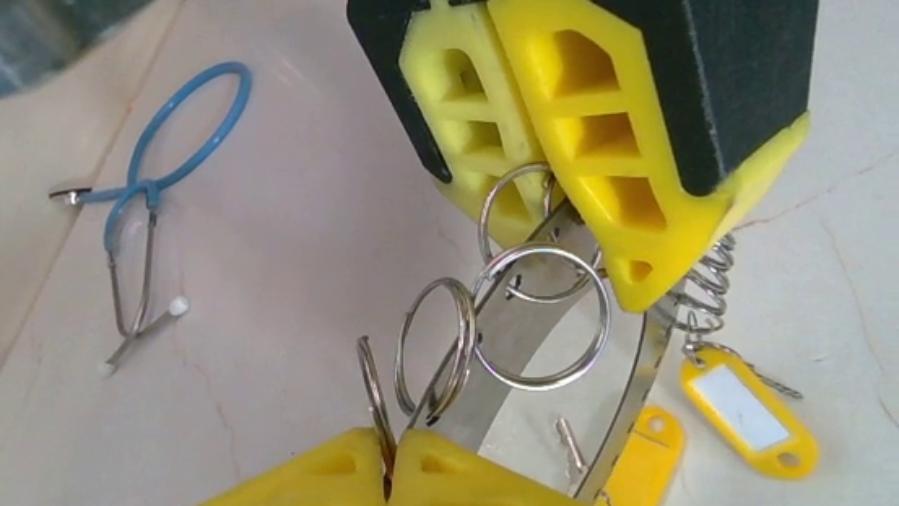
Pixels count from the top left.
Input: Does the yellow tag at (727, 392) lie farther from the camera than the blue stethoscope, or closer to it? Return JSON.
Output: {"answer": "closer"}
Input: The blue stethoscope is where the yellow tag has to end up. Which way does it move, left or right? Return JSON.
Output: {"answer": "left"}
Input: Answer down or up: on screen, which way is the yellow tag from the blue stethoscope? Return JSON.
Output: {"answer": "down"}
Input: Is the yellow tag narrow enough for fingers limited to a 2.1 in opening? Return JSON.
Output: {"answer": true}
